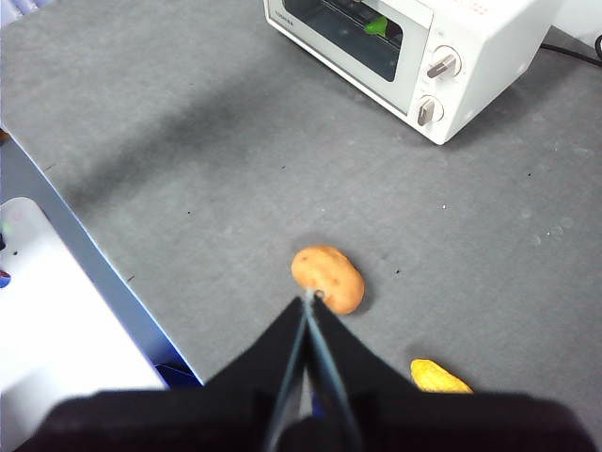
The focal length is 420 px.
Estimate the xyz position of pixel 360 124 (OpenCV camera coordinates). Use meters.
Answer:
(0.077, -0.148, 0.629)

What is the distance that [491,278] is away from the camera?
20.41 inches

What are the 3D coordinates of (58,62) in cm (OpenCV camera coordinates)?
(-40.5, -26.3, 69.0)

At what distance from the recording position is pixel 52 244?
0.543 metres

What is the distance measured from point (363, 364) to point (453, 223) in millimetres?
497

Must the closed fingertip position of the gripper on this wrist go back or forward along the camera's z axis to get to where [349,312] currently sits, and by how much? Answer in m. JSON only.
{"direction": "forward", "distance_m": 0.338}

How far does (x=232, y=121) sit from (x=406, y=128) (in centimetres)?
25.8

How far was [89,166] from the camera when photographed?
0.598 m

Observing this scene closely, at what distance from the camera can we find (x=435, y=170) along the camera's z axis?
1.936 ft

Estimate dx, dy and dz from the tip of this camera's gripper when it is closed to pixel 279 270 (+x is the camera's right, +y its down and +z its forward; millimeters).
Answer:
(-35, 31, 391)

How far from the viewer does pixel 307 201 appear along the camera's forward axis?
1.869 feet

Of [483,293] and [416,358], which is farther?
[483,293]

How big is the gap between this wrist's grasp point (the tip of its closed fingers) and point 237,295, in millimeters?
391

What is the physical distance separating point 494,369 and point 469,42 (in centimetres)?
35.1

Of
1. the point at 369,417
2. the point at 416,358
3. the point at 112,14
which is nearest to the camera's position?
the point at 369,417

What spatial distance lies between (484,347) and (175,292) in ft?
1.198

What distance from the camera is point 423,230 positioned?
0.549 metres

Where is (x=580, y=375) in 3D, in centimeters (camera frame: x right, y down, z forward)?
(29.9, 16.5, 46.7)

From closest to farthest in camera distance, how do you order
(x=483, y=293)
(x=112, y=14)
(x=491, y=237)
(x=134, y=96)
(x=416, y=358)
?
(x=416, y=358) < (x=483, y=293) < (x=491, y=237) < (x=134, y=96) < (x=112, y=14)

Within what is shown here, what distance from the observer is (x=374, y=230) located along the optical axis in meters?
0.549

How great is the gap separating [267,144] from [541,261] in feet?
1.288

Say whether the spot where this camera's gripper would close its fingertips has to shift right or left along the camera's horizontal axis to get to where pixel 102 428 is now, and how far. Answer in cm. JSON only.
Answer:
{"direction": "left", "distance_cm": 2.5}

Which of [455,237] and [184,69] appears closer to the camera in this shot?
[455,237]

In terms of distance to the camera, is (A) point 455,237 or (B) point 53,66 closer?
(A) point 455,237

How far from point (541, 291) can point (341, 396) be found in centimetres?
51.3

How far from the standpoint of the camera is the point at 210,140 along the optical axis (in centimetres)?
61.7

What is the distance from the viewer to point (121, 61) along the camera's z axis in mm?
690
